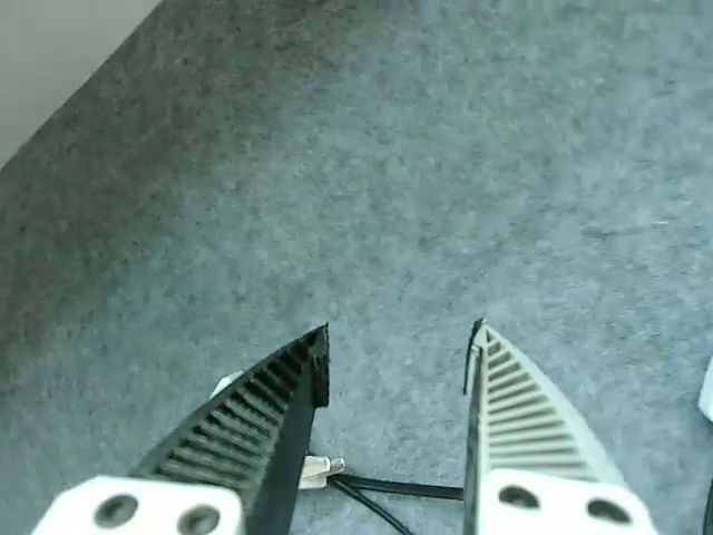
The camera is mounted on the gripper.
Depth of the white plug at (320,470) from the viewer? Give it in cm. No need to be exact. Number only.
25

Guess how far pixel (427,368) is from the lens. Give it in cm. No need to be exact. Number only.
24

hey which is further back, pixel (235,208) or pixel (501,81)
pixel (235,208)

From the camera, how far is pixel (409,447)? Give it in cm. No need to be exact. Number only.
24

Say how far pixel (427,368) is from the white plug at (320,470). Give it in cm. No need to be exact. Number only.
8

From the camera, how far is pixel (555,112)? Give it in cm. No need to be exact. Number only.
22

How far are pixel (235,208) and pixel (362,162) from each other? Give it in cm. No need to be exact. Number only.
8

